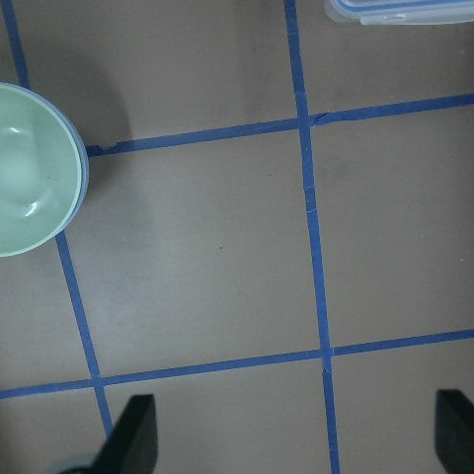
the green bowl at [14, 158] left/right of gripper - Left
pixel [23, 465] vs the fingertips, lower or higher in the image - Lower
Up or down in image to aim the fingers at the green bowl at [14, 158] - Up
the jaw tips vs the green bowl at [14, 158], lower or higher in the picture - Lower
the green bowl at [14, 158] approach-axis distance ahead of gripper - 27 cm
